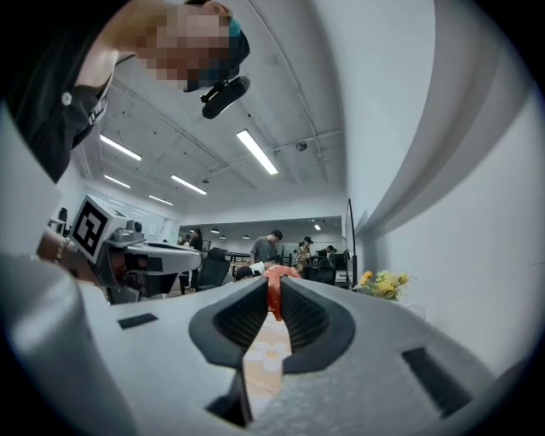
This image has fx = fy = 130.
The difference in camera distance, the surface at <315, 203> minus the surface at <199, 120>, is four feet.
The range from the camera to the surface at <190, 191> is seventeen feet.
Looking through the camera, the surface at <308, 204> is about eleven feet away.
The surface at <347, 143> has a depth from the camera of five feet.
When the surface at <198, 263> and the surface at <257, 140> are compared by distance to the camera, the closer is the surface at <198, 263>.
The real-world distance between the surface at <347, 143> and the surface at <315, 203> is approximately six feet.
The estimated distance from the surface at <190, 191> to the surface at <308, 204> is seventeen feet.
